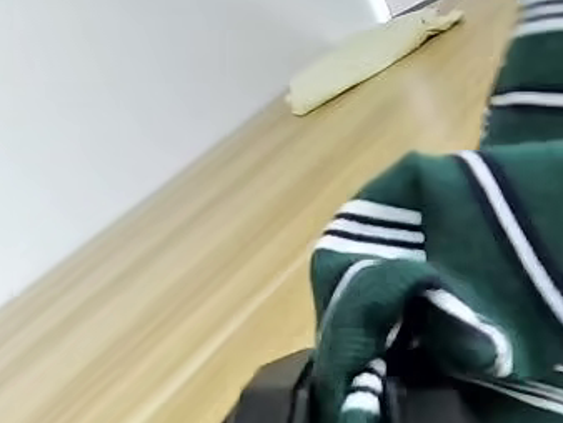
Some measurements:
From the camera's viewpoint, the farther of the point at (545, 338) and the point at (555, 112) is the point at (555, 112).
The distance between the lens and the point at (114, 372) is 13.0 inches.
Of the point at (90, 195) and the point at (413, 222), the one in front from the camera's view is the point at (413, 222).
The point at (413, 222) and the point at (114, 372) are 11.6 inches apart.
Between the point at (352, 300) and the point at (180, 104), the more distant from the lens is the point at (180, 104).
